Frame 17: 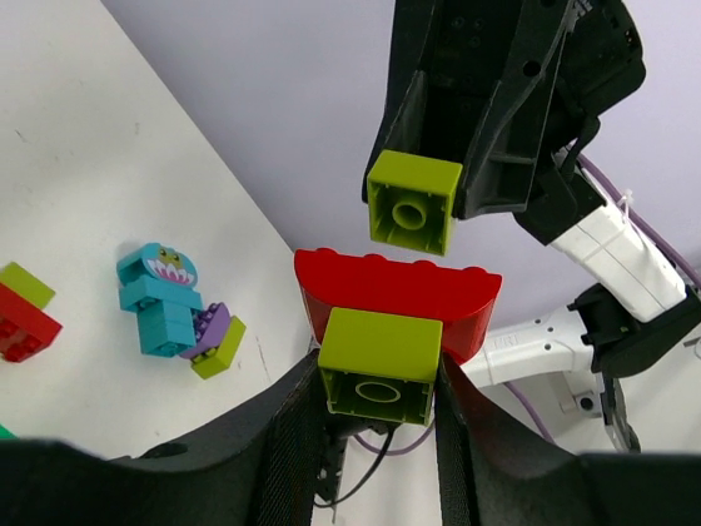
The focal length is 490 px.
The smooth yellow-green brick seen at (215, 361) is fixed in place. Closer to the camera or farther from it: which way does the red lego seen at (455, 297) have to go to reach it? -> farther
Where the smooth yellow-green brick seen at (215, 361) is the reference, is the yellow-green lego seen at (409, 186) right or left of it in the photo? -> right
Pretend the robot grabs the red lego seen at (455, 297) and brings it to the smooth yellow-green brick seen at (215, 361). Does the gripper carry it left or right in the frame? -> left
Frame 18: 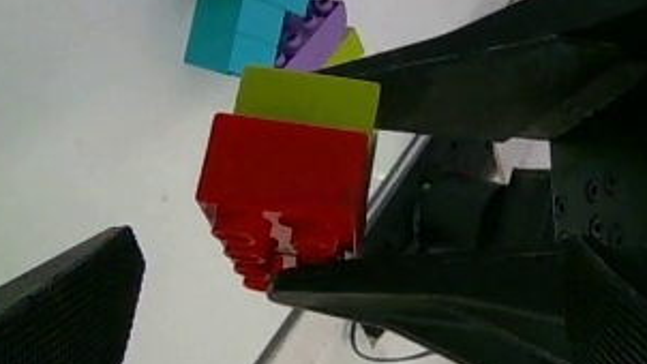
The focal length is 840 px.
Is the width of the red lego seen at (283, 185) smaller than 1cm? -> no
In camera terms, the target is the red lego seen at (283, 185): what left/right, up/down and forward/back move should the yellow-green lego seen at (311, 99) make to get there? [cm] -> 0.4cm to the left, 1.8cm down and 2.1cm back
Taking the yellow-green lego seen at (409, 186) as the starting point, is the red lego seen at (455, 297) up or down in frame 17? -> down
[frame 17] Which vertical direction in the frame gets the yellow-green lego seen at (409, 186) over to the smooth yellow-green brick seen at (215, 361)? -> down
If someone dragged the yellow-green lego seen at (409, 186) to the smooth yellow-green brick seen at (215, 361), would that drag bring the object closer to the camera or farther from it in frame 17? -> farther
